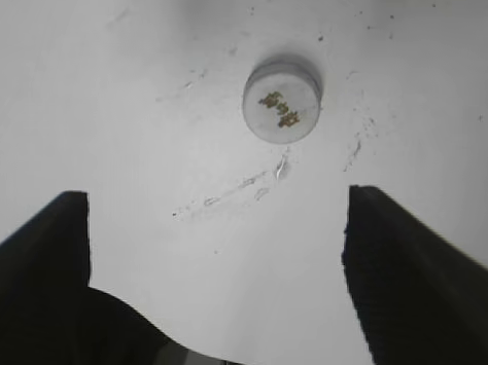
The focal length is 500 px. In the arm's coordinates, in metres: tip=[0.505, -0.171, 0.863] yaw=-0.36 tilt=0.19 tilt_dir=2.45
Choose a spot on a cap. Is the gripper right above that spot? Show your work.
Cap: pixel (282, 103)
Going straight down, the gripper lands at: (249, 121)
Error right in the picture ≈ 0.012 m
Error up in the picture ≈ 0.008 m
Picture right, in the arm's axes = (cos(yaw), sin(yaw)) = (cos(-0.36), sin(-0.36)) = (0.936, -0.352)
Picture up, in the arm's axes = (-sin(yaw), cos(yaw)) = (0.352, 0.936)
Move = error right * picture right + error up * picture up = 0.012 * (0.936, -0.352) + 0.008 * (0.352, 0.936) = (0.014, 0.003) m
Goal = tip + move = (0.505, -0.171) + (0.014, 0.003) = (0.519, -0.168) m
Length of the move = sqrt(0.014^2 + 0.003^2) = 0.014 m
Lined up (within 0.02 m)? 0.014 < 0.02, so yes
